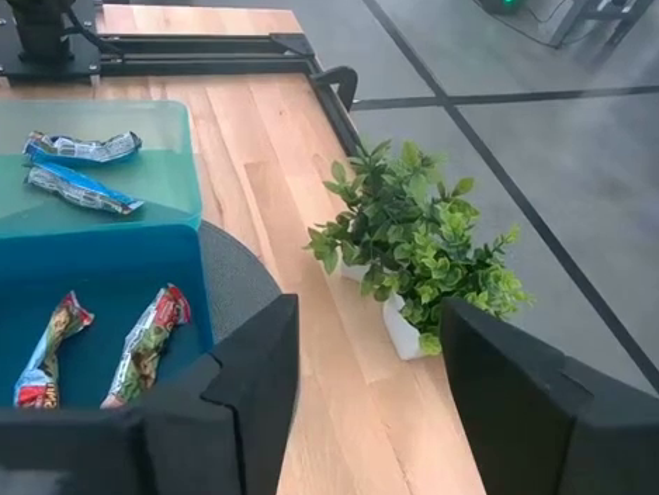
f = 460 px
Operator: how much further back is the potted plant at (416, 256) compared to the point at (552, 416)
Answer in metres. Round it.
Robot: 0.34
Operator: So how far is the point at (336, 238) from the point at (656, 184), in metres? Round it.
Robot: 2.60
Operator: Range to the point at (125, 187), in metres? Round it.
Robot: 0.52
Operator: Is the point at (336, 238) further away from the camera than the point at (152, 402)? Yes or no?
Robot: yes
